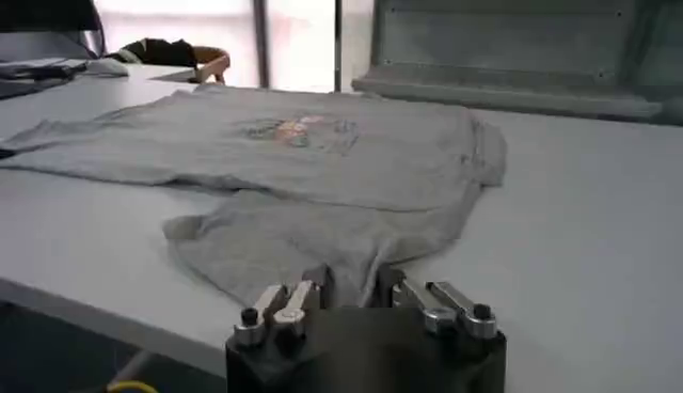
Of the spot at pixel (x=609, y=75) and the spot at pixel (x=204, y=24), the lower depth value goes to the spot at pixel (x=609, y=75).
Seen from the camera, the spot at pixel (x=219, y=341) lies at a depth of 19cm.
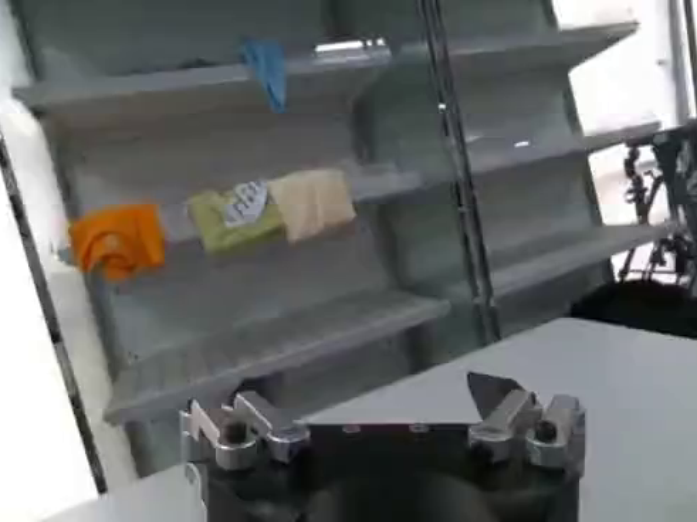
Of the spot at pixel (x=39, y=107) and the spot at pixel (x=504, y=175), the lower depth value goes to the spot at pixel (x=39, y=107).
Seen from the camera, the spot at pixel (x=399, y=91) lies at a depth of 132cm.
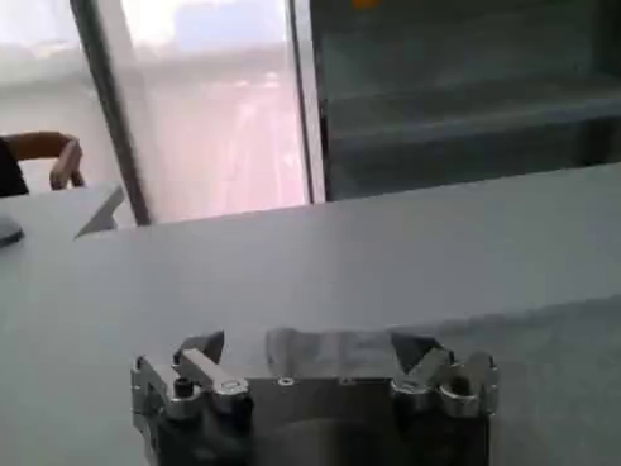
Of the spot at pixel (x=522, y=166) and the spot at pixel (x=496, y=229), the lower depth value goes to the spot at pixel (x=496, y=229).
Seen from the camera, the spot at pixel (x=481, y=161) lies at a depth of 142cm.
